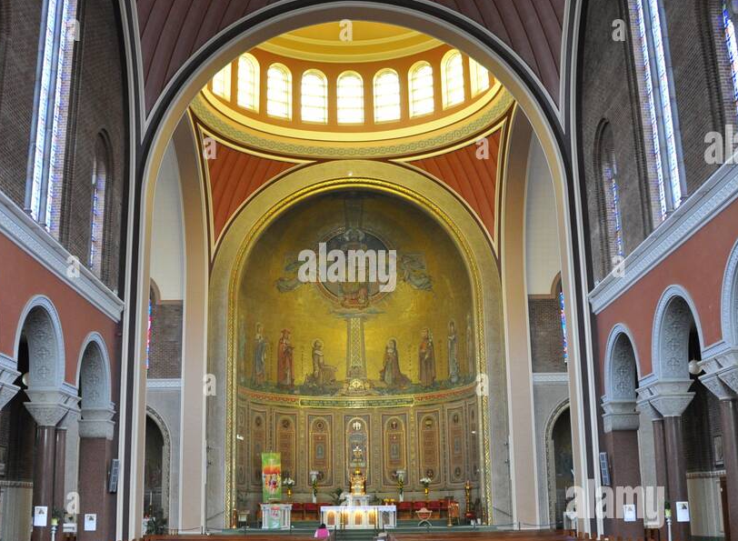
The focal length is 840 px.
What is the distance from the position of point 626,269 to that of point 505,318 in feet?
41.0

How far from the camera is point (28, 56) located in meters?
14.5

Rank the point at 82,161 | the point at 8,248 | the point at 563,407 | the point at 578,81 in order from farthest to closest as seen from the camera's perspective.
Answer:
1. the point at 563,407
2. the point at 578,81
3. the point at 82,161
4. the point at 8,248

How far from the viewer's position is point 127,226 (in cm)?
1949

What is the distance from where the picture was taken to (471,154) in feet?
99.8

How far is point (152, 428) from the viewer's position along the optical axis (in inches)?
1167

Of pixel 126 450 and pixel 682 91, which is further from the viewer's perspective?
pixel 126 450

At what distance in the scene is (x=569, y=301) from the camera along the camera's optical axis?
20717mm

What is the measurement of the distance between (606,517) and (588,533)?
99 centimetres

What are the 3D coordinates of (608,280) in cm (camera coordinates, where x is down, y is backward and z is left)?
(23, -1853, -525)

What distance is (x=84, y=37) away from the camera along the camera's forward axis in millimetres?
17038

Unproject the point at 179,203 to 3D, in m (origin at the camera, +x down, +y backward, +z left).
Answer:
(-2.38, -29.72, 6.73)

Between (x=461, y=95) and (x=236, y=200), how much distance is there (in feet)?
30.0

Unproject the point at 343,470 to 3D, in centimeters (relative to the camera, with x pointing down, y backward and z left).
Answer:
(818, -3388, 106)

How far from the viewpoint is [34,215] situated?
14.6 m

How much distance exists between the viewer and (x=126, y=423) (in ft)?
60.9

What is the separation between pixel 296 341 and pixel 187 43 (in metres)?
16.8

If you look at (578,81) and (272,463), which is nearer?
(578,81)

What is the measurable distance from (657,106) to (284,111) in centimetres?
1826

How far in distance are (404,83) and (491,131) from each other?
4852 millimetres

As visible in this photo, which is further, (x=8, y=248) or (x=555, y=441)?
(x=555, y=441)

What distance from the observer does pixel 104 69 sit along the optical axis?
60.0 ft

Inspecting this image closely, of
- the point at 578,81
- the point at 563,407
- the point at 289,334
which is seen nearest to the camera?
the point at 578,81
